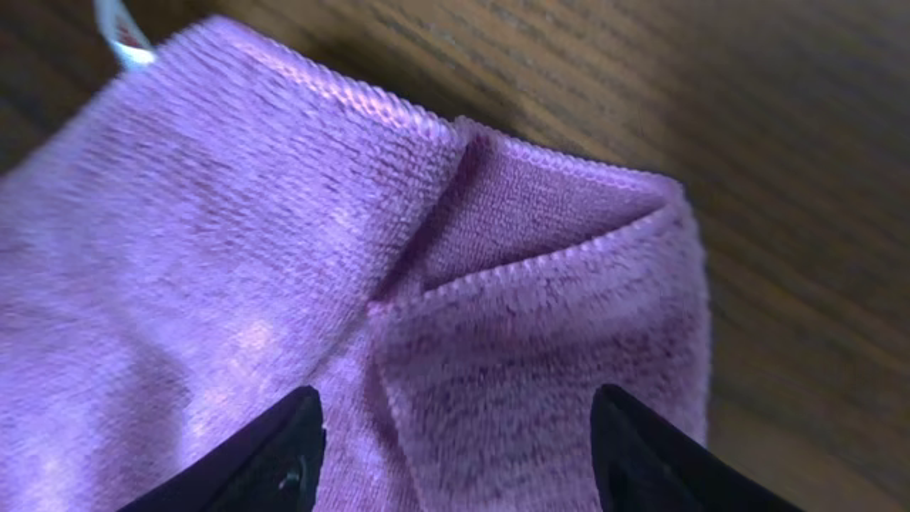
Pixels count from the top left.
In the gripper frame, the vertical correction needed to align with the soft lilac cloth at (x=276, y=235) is 33 mm up.
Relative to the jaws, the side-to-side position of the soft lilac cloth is 38 mm to the left.
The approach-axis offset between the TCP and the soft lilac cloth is 20 mm.
